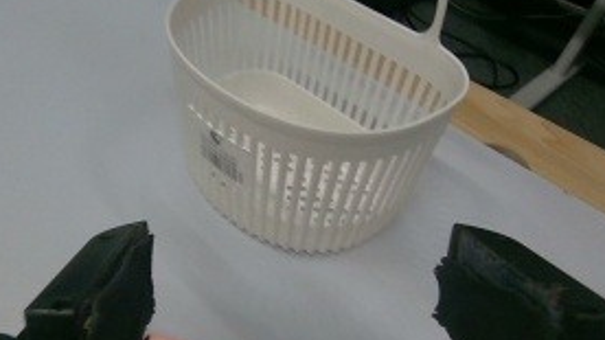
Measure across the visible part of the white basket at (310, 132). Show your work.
Real size ≈ 12.8 cm
Edges: (185, 110), (452, 110)
Apparent size = 452 − 185 = 267 px
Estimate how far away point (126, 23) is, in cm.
42.7
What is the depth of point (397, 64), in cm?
26.4
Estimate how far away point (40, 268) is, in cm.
26.6
